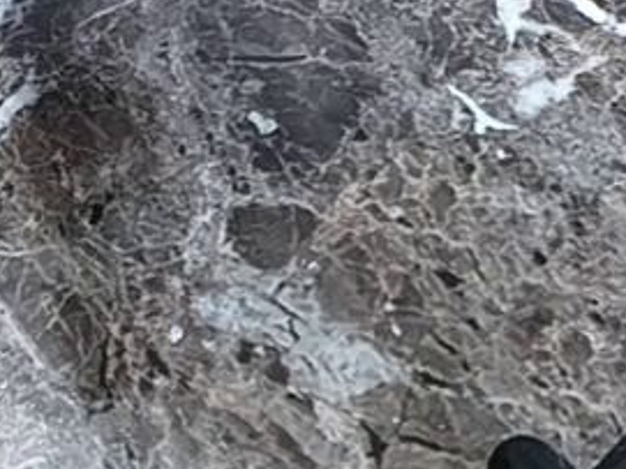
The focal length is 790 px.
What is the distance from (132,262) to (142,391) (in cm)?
2.8

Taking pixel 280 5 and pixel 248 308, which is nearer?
pixel 248 308

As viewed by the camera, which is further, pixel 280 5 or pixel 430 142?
pixel 280 5

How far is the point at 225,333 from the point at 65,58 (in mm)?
92

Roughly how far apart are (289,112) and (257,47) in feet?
0.08

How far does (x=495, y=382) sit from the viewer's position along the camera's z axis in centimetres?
12.9

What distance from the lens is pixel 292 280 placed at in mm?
145

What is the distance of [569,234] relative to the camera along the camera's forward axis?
144mm

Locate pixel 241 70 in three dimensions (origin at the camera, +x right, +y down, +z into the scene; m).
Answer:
(-0.017, -0.037, 0.179)

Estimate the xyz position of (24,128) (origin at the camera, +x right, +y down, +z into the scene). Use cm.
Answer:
(-6.8, -2.5, 17.8)

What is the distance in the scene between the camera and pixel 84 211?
161mm

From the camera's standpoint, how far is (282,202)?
15.6 cm

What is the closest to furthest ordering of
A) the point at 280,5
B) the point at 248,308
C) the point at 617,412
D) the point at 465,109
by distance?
the point at 617,412
the point at 248,308
the point at 465,109
the point at 280,5

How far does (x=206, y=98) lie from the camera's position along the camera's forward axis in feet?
0.57

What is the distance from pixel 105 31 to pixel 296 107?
0.199ft

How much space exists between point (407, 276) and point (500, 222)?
0.83 inches

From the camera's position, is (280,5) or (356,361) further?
(280,5)

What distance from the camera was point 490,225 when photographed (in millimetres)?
147

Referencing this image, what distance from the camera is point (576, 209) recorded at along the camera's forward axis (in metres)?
0.15

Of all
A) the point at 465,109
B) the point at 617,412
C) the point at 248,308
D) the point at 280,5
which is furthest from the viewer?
the point at 280,5

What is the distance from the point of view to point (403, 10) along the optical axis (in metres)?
0.18

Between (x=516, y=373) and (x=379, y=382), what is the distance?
23 millimetres

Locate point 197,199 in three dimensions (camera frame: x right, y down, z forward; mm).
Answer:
(-23, -7, 159)
